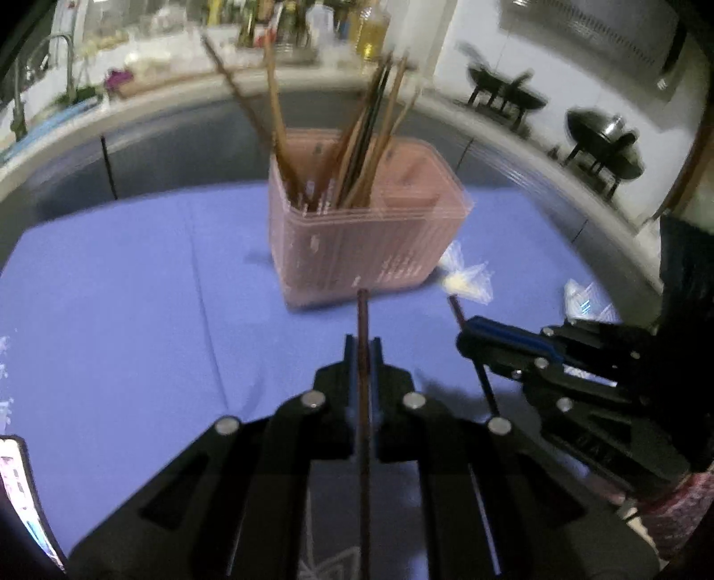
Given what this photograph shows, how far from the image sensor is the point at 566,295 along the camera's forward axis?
36.9 centimetres

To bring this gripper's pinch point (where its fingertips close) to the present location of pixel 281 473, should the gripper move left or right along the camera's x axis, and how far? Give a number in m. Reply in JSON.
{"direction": "left", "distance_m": 0.019}

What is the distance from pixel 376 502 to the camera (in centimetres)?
15.9

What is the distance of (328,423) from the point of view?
0.244ft

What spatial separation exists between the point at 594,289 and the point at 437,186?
0.463 metres

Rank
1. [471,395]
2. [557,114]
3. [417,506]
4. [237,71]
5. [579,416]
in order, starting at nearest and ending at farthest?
1. [579,416]
2. [417,506]
3. [471,395]
4. [237,71]
5. [557,114]

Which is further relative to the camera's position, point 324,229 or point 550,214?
point 550,214

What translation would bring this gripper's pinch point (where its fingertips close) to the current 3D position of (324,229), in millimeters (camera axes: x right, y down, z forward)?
(-25, -70, 50)

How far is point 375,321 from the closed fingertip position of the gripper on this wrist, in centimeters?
13.2

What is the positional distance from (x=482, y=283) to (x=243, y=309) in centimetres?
28.8

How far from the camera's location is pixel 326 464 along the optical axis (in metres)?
0.170

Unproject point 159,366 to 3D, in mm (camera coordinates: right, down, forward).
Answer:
(-166, 69, 173)

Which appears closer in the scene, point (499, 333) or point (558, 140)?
point (499, 333)

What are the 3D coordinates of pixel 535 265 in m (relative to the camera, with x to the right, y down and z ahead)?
(0.304, -0.029, 0.415)

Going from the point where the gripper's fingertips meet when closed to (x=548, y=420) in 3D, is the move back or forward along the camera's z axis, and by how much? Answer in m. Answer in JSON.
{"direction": "back", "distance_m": 0.042}

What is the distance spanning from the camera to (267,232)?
0.297 m

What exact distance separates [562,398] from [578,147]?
2.894ft

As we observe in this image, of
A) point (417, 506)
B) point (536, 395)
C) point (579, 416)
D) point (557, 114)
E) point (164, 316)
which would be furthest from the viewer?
point (557, 114)

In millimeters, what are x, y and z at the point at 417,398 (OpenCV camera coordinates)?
(18, 37, 82)

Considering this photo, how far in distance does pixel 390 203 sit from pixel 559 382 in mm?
215

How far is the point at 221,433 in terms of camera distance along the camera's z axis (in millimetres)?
62

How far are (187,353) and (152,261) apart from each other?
0.121 meters

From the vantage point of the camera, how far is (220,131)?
0.489 metres

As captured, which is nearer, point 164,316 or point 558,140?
point 164,316

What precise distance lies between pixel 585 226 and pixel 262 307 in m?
0.743

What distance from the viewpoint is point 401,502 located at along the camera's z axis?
162 mm

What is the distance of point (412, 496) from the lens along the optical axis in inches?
6.55
